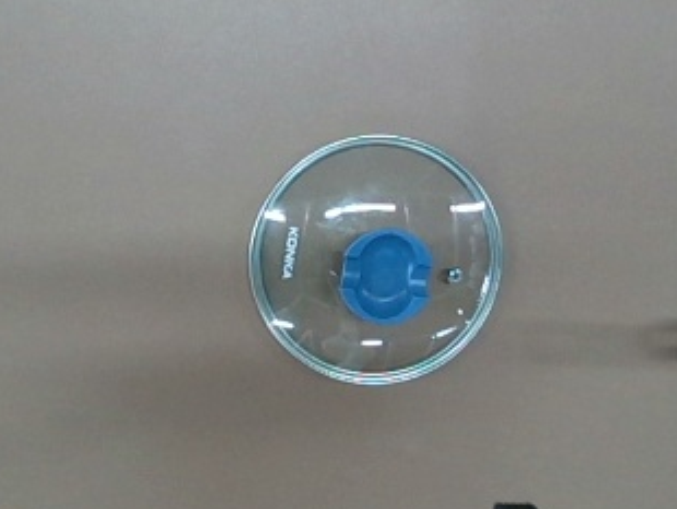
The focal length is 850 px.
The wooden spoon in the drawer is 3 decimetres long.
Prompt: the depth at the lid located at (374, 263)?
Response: I'd say 53.9 centimetres.

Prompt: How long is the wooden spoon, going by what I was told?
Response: The wooden spoon is 3 decimetres long.

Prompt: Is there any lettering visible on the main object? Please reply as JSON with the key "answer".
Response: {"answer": "yes"}

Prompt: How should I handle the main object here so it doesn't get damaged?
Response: Lift it gently with a secure grip and set it down softly, since glass can chip or crack.

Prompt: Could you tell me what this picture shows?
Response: It shows a round, clear glass lid with a blue piece near its middle, resting on a plain grey-brown surface.

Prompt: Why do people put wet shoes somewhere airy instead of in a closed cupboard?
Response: Moving air helps them dry faster and keeps them from smelling musty.

